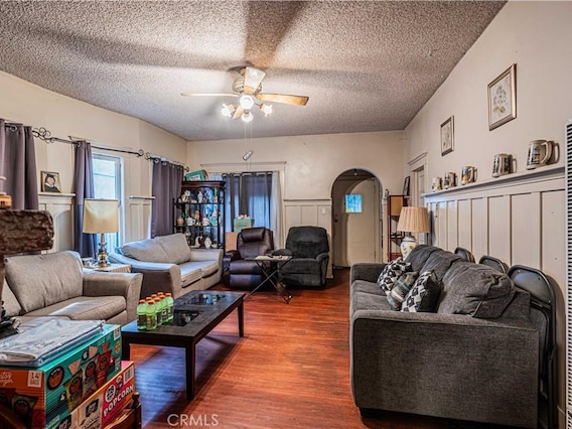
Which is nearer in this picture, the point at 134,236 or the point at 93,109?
the point at 93,109

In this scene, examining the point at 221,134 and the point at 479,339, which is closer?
the point at 479,339

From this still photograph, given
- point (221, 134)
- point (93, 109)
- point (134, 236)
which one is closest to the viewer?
point (93, 109)

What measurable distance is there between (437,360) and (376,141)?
4401 millimetres

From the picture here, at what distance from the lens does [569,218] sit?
137 centimetres

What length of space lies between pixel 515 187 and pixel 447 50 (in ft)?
4.60

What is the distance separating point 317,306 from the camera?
4.07 metres

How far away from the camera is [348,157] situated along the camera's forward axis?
5.63 metres

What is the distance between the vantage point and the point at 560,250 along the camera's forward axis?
1602 mm

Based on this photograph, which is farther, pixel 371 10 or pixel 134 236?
pixel 134 236

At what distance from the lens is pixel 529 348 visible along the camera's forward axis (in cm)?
163

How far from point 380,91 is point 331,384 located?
10.0ft

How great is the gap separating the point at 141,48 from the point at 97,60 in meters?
0.54

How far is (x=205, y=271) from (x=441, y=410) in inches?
143

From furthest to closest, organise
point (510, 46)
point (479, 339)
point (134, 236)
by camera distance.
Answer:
point (134, 236) > point (510, 46) > point (479, 339)

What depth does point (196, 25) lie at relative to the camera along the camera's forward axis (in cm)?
225

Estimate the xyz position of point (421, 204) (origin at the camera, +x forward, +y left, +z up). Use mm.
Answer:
(4439, -1929, 138)

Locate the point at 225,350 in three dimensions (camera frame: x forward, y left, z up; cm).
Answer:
(280, 55, -124)

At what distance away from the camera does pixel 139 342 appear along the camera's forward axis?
218 cm

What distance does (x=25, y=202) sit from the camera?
3047 millimetres

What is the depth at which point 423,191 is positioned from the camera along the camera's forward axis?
4372 mm

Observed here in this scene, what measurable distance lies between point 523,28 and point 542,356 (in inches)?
74.9

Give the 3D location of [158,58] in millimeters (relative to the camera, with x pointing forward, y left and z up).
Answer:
(2757, 1142, 1393)
